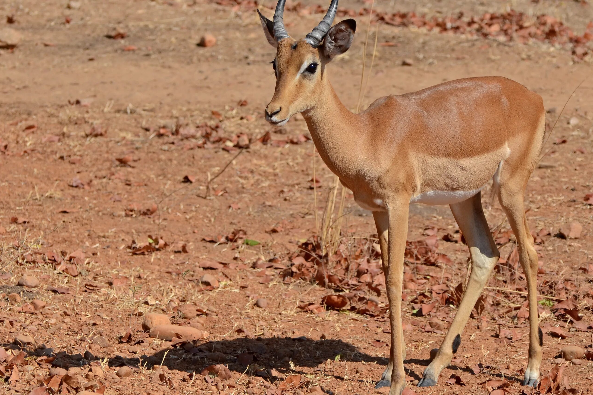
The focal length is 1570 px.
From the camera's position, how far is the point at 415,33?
24.8m

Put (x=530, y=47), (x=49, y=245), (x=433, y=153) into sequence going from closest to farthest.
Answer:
(x=433, y=153), (x=49, y=245), (x=530, y=47)

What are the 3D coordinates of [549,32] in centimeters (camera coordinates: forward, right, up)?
(2477, 400, 261)

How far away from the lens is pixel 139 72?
21.9 m

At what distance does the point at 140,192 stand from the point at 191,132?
2800 mm

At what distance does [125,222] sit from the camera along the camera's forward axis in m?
14.3

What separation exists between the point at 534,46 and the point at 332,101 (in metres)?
14.9

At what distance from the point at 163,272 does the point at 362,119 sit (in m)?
3.55

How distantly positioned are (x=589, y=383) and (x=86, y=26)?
16190mm

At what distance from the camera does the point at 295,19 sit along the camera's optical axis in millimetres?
24810

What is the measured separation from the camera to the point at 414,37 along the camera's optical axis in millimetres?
24431

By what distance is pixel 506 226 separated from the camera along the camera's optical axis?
14496 millimetres

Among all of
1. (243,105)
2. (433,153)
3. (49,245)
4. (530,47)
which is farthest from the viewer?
(530,47)

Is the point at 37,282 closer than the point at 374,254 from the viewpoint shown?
Yes

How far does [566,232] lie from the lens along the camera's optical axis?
1388 centimetres

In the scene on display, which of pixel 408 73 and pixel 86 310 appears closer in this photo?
pixel 86 310

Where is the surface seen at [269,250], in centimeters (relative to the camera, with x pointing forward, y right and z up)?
(1369, -24, -46)

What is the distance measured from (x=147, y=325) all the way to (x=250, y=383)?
151 centimetres

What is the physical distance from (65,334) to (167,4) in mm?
16802

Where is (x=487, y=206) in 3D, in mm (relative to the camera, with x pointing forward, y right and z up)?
(15417, 1879, -91)

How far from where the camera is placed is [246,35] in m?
24.2

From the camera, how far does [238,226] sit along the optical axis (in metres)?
14.5
